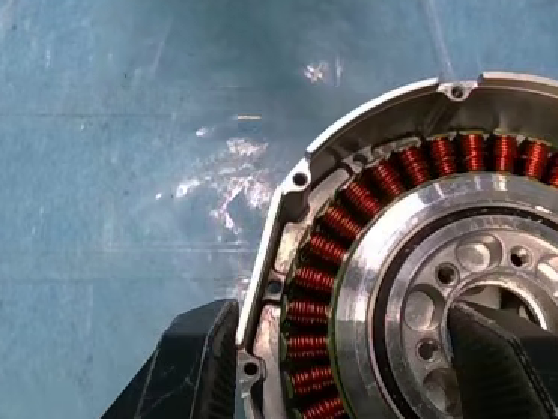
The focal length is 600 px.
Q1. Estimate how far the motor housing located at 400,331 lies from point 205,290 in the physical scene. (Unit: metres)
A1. 0.044 m

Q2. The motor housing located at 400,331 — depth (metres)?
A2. 0.106 m

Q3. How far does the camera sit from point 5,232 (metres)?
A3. 0.130 m

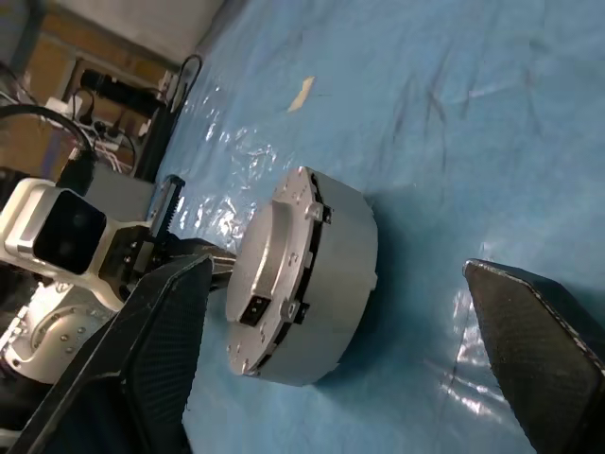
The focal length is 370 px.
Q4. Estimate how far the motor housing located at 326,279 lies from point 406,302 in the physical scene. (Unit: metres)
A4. 0.034 m

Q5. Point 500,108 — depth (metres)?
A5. 0.133 m

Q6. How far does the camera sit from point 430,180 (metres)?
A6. 0.150 m

